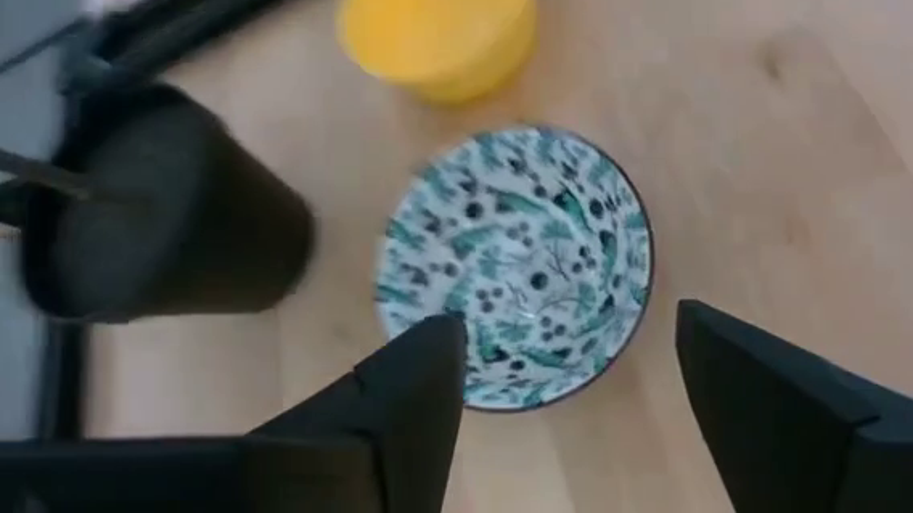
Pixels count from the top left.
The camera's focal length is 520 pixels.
How far to go forward till I'm level with the speckled bowl at [515, 269]?
(a) 5.5 in (b) 3.3 in
(a)
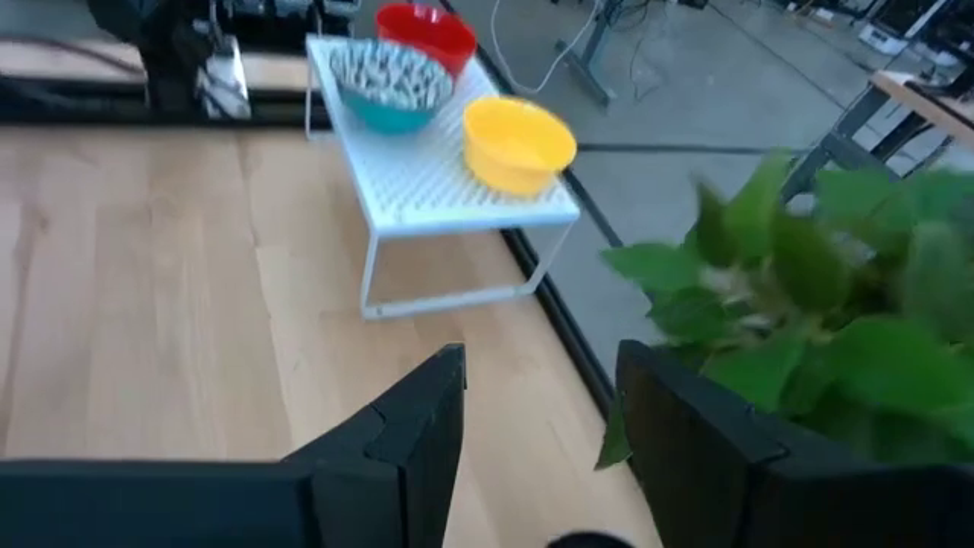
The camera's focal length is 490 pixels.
How far to go forward till I'm level with the white rack at [455, 192]?
(a) 23.1 in (b) 14.9 in
(b)
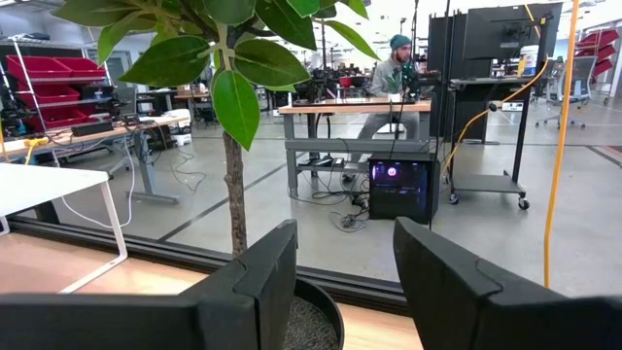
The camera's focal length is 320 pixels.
How far to go forward till I'm level with the plant pot at [313, 313]?
(a) 2.4 in (b) 3.6 in
(b)
